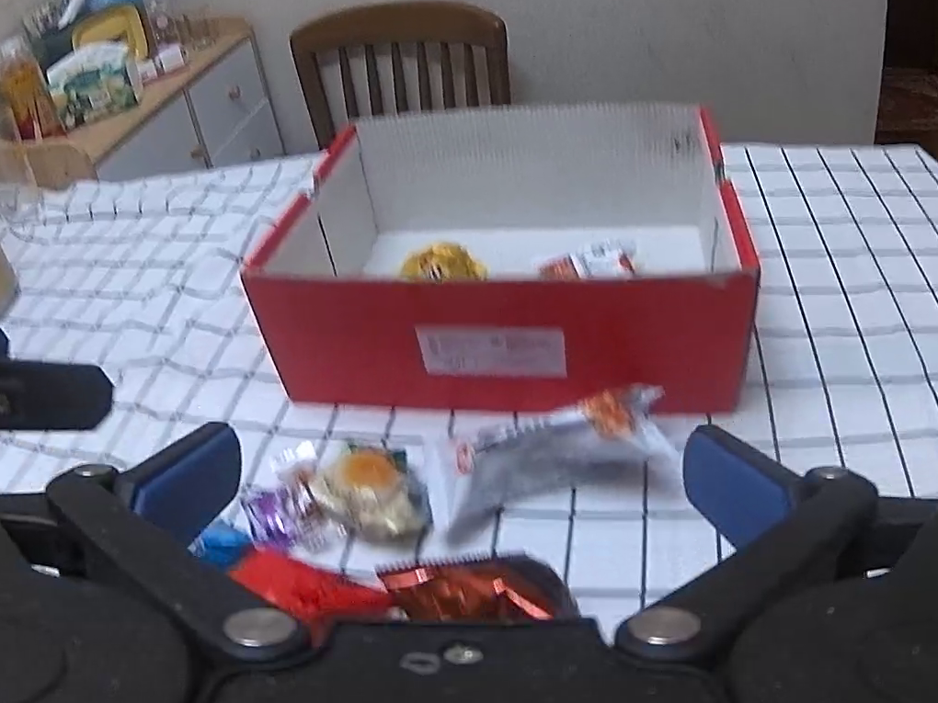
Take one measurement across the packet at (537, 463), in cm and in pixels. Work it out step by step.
True size ≈ 11.3 cm
Edges: (440, 491), (658, 429)
Size in the image = √((658 − 440)² + (491 − 429)²) = 227 px
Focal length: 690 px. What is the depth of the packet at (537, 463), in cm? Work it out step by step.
Depth = focal length × true size ÷ size in the image = 690 × 11.3 ÷ 227 = 34.3 cm
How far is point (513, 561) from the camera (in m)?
0.274
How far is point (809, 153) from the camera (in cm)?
60.3
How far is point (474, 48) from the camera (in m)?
1.186
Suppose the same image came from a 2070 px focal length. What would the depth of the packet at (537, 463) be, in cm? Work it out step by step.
Depth = focal length × true size ÷ size in the image = 2070 × 11.3 ÷ 227 = 103.0 cm
